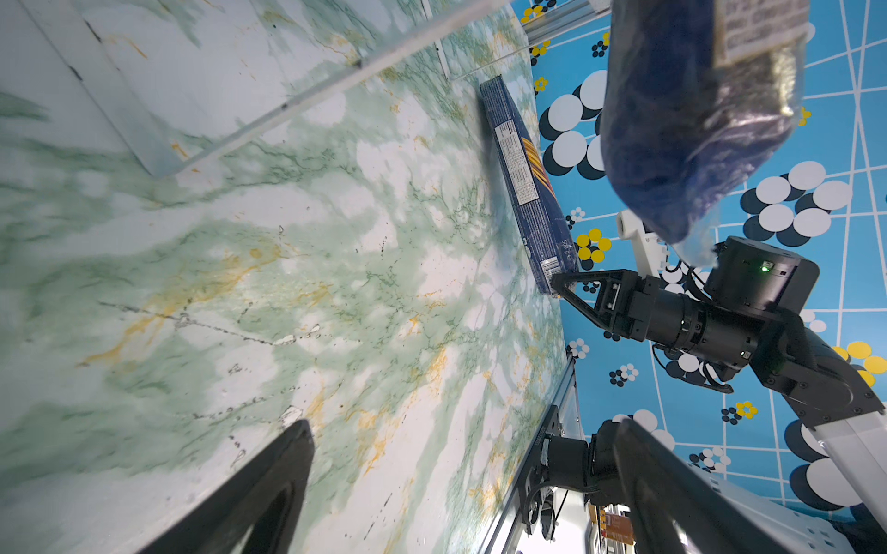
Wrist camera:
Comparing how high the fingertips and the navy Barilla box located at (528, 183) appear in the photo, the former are lower.
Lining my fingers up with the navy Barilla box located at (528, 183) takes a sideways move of 8.4 centimeters right.
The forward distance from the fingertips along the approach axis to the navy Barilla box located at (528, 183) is 31.3 centimeters.
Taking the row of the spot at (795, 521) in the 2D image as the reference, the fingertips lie above it.
